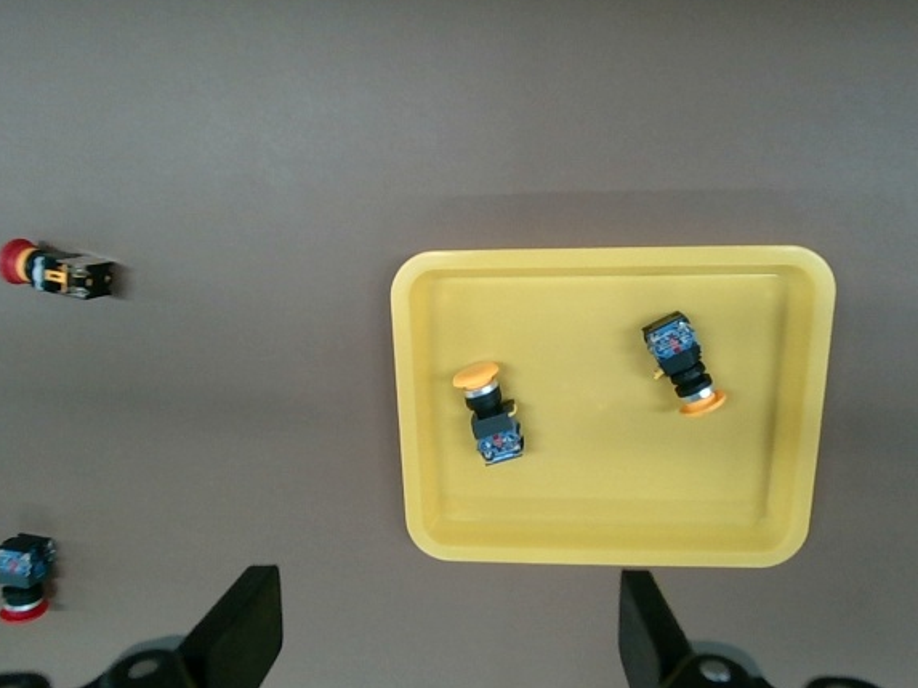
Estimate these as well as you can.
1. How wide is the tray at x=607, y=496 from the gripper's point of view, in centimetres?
33.6cm
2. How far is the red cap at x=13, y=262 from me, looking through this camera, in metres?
0.502m
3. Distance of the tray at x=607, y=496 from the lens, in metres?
0.542m
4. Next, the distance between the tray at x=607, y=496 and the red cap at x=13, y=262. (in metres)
0.532m
